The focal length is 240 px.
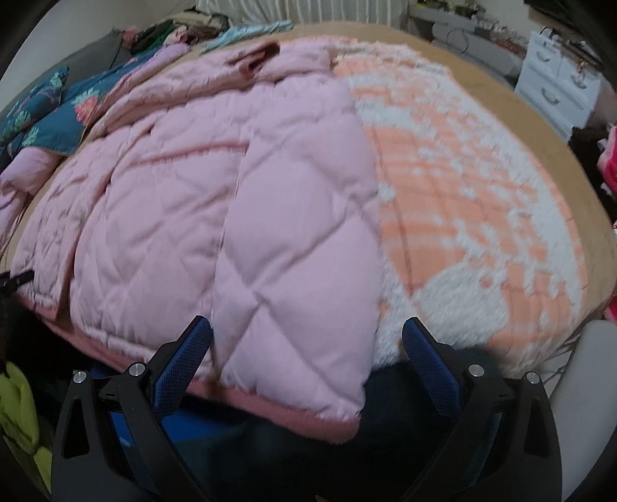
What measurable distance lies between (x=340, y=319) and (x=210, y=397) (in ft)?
0.260

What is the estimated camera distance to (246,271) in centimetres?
11.2

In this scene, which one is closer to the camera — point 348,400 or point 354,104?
point 348,400

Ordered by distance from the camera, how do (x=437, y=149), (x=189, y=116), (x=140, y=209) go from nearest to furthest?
(x=140, y=209)
(x=437, y=149)
(x=189, y=116)

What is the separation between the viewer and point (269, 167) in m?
0.143

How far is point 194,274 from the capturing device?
0.375 feet

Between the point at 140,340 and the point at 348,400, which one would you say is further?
the point at 140,340

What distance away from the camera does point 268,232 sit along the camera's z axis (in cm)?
11.8

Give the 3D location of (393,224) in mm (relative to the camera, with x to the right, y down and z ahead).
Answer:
(59, -20, 153)

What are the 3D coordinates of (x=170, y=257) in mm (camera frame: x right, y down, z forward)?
(-77, 2, 119)

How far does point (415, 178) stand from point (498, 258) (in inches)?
3.67

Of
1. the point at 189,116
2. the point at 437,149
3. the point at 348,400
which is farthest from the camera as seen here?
the point at 189,116

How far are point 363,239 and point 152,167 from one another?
7.28 inches

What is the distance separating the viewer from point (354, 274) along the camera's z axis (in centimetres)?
10.7

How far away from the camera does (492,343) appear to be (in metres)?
0.104

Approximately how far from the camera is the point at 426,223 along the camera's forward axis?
151mm

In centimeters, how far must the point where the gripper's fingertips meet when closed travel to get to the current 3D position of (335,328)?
3.6

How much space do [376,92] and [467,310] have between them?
0.289 meters

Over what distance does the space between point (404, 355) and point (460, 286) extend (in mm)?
58

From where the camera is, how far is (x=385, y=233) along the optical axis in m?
0.151

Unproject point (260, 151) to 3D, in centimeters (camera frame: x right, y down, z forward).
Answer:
(-3.2, -7.2, 15.5)

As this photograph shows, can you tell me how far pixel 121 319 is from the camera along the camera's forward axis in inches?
4.46

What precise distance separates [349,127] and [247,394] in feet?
0.614

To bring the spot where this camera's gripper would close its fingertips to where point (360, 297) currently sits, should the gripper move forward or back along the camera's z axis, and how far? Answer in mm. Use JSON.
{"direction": "back", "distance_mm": 27}

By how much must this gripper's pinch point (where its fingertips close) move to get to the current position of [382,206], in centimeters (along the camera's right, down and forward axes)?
(5.3, -7.0, 3.3)

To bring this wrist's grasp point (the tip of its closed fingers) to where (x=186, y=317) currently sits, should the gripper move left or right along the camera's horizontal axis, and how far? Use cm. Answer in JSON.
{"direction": "left", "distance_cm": 6.3}

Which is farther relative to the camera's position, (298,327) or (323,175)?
(323,175)
